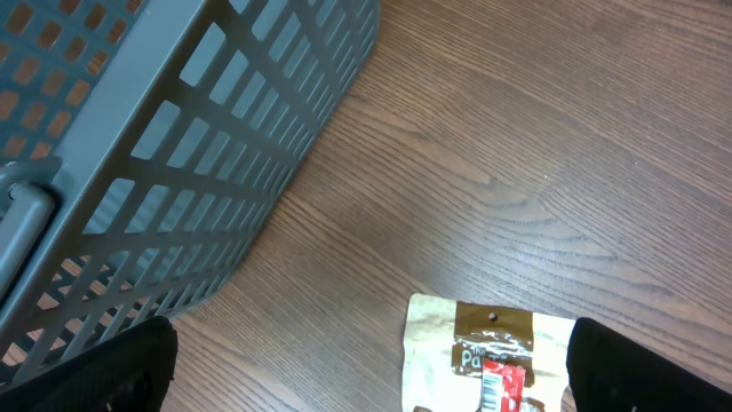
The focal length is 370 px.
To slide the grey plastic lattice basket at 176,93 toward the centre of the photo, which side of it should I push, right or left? left
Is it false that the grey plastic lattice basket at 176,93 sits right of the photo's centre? yes
